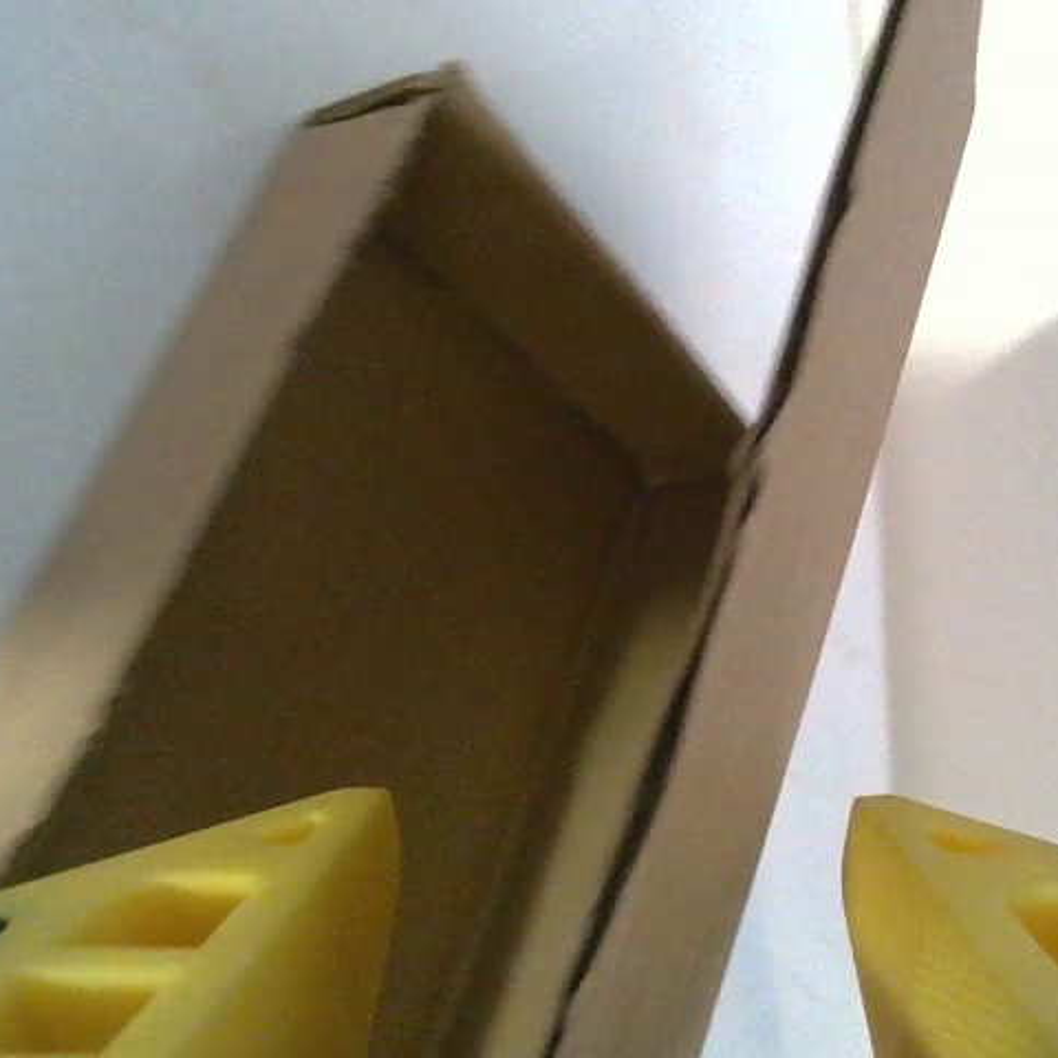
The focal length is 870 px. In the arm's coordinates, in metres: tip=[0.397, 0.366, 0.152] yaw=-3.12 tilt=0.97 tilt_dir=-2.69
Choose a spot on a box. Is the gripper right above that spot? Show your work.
Box: pixel (426, 530)
Where the gripper would land: (109, 650)
Error right in the picture ≈ 0.081 m
Error up in the picture ≈ 0.017 m
Picture right, in the arm's axes = (cos(yaw), sin(yaw)) = (cos(-3.12), sin(-3.12)) = (-1.000, -0.022)
Picture up, in the arm's axes = (-sin(yaw), cos(yaw)) = (0.022, -1.000)
Move = error right · picture right + error up · picture up = 0.081 · (-1.000, -0.022) + 0.017 · (0.022, -1.000) = (-0.081, -0.019) m
New position = tip + move = (0.397, 0.366) + (-0.081, -0.019) = (0.316, 0.347) m
Distance to move = √((-0.081)² + (-0.019)²) = 0.083 m
Lined up (within 0.02 m)? 0.083 ≥ 0.02, so no
